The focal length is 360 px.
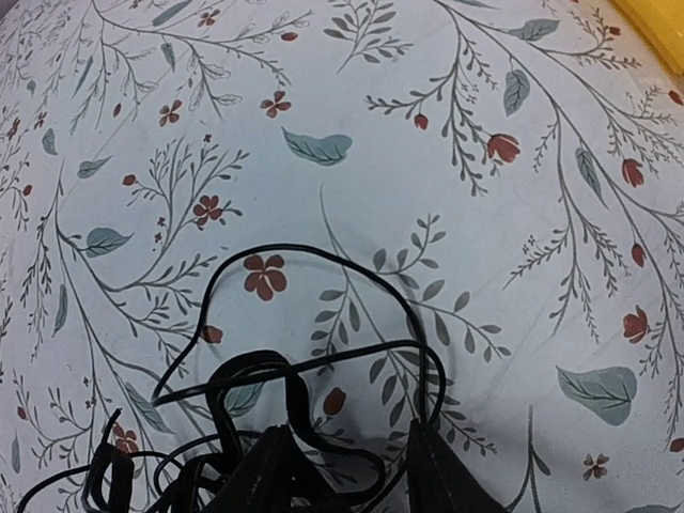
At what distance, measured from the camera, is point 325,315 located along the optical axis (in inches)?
4.53

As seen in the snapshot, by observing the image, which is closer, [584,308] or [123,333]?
[584,308]

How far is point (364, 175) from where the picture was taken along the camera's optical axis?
0.122 metres

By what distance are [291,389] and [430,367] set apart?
0.147 feet

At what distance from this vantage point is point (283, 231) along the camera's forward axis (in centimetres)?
12.3

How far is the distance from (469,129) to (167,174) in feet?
0.397

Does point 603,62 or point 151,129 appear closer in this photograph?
point 603,62

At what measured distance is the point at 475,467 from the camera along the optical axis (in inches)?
3.79

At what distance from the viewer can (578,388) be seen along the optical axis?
0.310 feet

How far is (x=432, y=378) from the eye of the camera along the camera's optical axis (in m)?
0.105

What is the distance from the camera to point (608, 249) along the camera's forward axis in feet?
0.331

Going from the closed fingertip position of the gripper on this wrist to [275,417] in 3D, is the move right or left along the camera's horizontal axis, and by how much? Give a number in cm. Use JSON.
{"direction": "left", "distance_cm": 2.4}

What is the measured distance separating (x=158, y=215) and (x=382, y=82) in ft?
0.339

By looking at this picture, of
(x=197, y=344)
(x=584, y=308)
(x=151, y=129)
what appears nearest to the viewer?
(x=584, y=308)

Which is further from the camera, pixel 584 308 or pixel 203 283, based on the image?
pixel 203 283

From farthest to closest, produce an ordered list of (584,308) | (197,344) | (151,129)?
1. (151,129)
2. (197,344)
3. (584,308)

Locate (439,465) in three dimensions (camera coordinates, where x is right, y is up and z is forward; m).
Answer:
(0.021, -0.047, 0.070)

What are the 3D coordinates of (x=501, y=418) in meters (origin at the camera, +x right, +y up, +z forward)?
(0.049, -0.051, 0.098)

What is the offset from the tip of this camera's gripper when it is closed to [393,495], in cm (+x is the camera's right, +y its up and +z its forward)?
(1.5, -2.5, 0.6)

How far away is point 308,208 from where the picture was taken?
0.123 metres

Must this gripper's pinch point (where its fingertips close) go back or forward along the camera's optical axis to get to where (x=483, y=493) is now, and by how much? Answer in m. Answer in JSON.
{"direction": "back", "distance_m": 0.035}

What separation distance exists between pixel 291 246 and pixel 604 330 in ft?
0.359

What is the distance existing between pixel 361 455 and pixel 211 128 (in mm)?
136

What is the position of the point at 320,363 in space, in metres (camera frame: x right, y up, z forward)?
(-0.007, -0.035, 0.112)

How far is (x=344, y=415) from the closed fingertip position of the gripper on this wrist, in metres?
0.014

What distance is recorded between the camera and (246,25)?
0.150 meters

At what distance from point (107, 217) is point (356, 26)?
0.140m
